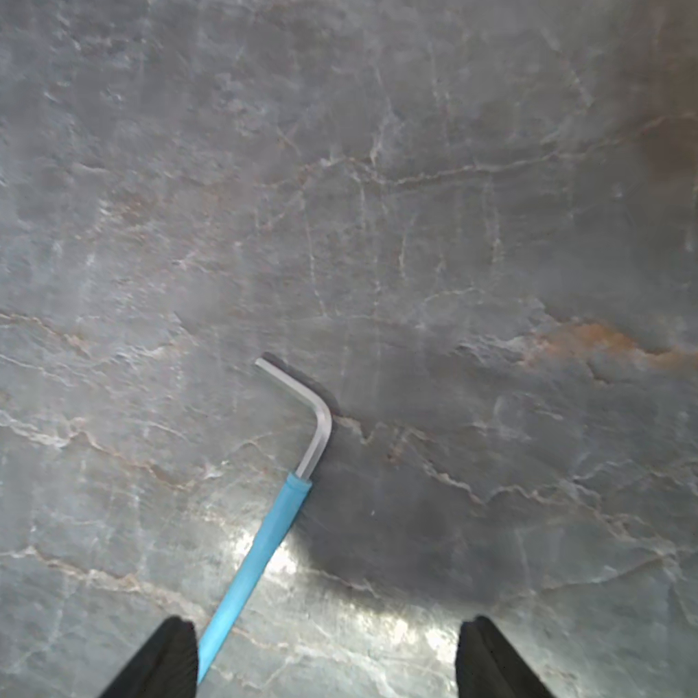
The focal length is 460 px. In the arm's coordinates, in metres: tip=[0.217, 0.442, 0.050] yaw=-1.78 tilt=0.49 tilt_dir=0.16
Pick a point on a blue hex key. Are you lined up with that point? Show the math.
Blue hex key: pixel (255, 554)
Where the gripper would land: (344, 579)
Offset right in the picture ≈ -0.025 m
Offset up in the picture ≈ 0.006 m
Picture right, in the arm's axes = (cos(yaw), sin(yaw)) = (cos(-1.78), sin(-1.78)) = (-0.208, -0.978)
Picture up, in the arm's axes = (-sin(yaw), cos(yaw)) = (0.978, -0.208)
Move = offset right × picture right + offset up × picture up = -0.025 × (-0.208, -0.978) + 0.006 × (0.978, -0.208) = (0.011, 0.023) m
New position = tip + move = (0.217, 0.442) + (0.011, 0.023) = (0.228, 0.465) m
Distance to move = √(0.011² + 0.023²) = 0.025 m
Lined up (within 0.02 m)? 0.025 ≥ 0.02, so no
